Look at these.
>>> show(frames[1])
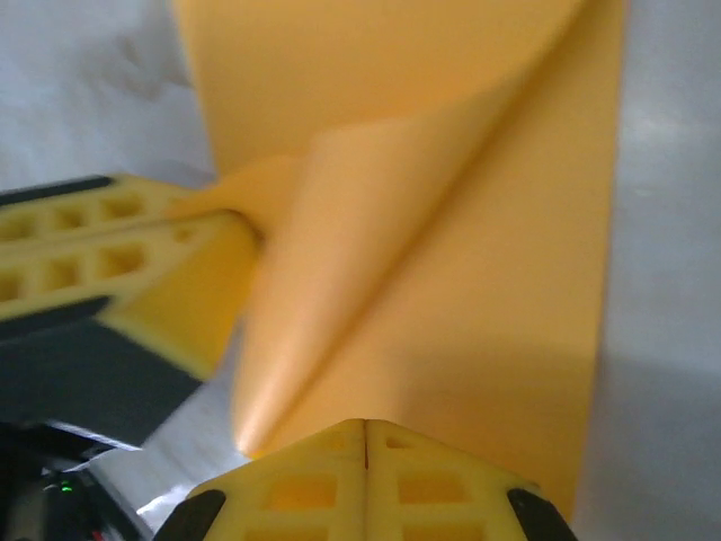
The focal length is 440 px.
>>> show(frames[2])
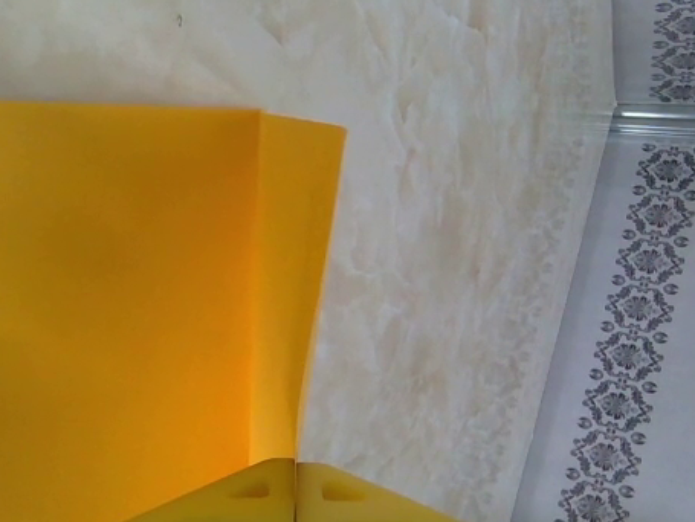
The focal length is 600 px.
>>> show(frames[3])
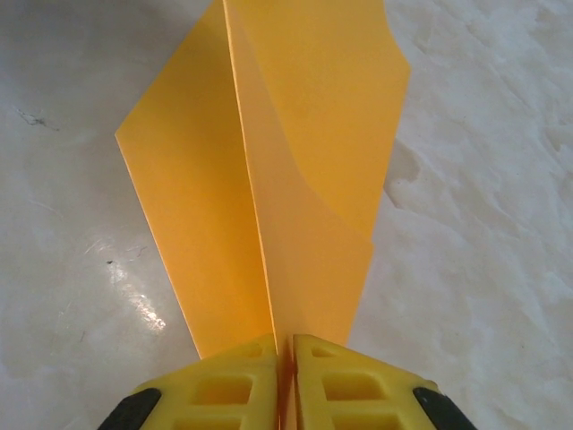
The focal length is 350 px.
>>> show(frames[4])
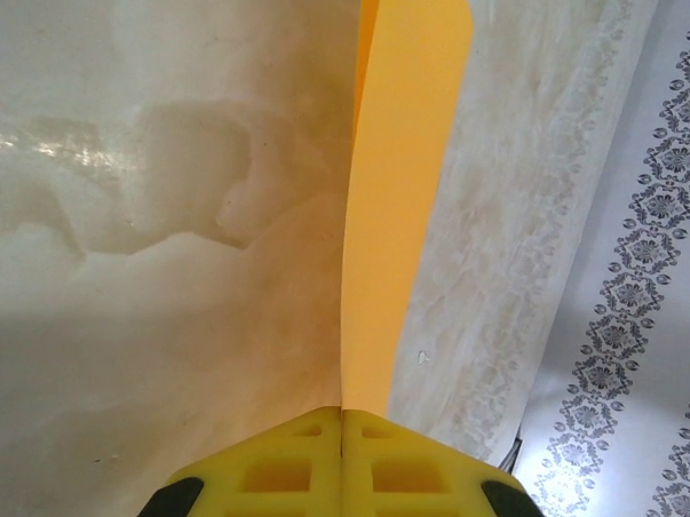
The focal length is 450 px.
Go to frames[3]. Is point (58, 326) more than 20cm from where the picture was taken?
Nope
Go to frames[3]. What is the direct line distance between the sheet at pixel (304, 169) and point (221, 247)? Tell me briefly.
The sheet at pixel (304, 169) and point (221, 247) sit about 4.4cm from each other.
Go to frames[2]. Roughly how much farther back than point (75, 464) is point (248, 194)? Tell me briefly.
Relative to the camera, point (248, 194) is deeper than point (75, 464) by 3.3cm.
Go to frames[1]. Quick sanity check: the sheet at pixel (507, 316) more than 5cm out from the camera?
Yep
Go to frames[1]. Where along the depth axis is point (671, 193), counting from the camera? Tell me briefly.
Point (671, 193) sits 5.7cm from the camera.
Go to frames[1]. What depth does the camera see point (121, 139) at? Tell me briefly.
The estimated depth of point (121, 139) from the camera is 15.8cm.
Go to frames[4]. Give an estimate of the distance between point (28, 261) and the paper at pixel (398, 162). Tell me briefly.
Between point (28, 261) and the paper at pixel (398, 162), the distance is 10.1cm.
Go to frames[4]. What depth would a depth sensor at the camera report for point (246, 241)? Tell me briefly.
Point (246, 241) has a depth from the camera of 9.8cm.
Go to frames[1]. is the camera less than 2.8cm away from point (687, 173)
Nope
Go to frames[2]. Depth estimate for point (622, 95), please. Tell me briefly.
Point (622, 95) is at a depth of 77.8cm.
